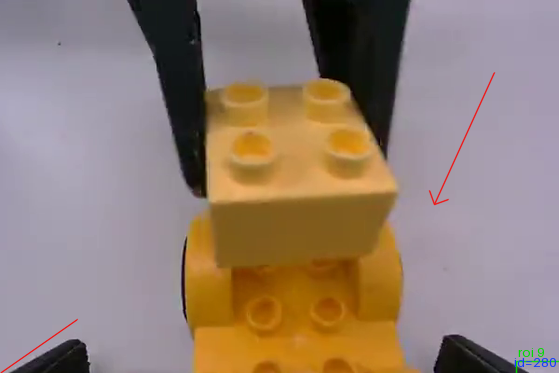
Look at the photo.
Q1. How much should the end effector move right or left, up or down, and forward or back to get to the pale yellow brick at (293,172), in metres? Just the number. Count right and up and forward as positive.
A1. (+0.005, +0.053, -0.009)

